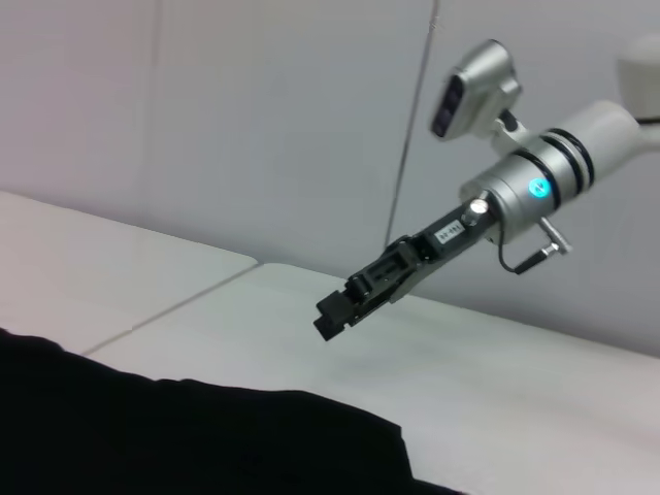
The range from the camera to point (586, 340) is seven hundred seventy-nine millimetres.
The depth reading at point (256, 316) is six hundred eighty-eight millimetres.
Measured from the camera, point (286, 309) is seven hundred nineteen millimetres away.
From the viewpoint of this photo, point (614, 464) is five hundred four millimetres away.
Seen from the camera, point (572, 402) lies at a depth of six hundred one millimetres.
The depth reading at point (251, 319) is six hundred seventy-six millimetres.
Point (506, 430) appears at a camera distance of five hundred thirty millimetres.
